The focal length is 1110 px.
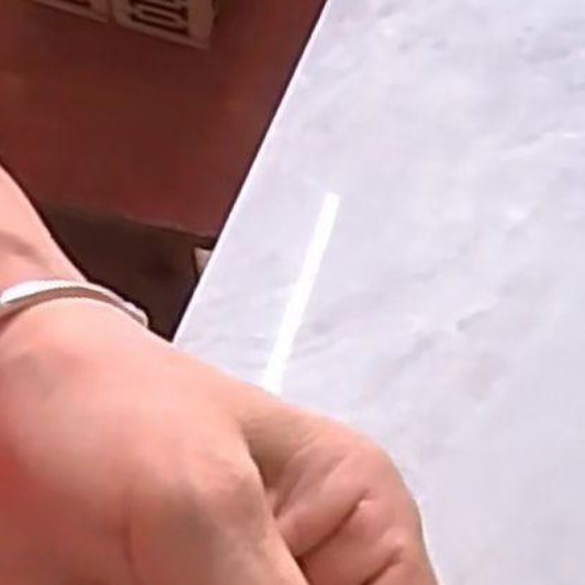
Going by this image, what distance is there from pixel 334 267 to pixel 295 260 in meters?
0.014

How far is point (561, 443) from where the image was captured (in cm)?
35.7

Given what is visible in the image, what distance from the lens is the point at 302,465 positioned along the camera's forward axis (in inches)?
8.18

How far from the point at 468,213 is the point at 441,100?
0.180ft

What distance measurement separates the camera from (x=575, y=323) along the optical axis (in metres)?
0.378

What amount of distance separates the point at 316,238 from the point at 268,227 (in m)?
0.018

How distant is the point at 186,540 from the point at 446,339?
0.682ft

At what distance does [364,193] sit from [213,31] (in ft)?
1.259

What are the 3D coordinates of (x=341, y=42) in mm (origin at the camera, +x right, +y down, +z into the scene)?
(20, -101, 441)

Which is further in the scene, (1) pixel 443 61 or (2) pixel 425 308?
(1) pixel 443 61

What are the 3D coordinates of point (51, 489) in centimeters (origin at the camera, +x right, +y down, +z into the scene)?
(-4.1, 3.4, 19.5)

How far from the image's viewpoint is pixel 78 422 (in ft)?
0.642

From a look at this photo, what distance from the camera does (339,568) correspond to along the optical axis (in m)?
0.206

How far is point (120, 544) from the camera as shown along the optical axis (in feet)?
0.613

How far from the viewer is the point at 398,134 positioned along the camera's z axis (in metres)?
0.419

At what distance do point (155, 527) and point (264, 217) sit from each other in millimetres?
227

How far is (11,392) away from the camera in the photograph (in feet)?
0.672

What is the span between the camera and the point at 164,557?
183mm

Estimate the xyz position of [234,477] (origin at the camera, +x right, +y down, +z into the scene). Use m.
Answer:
(-0.010, 0.030, 0.186)
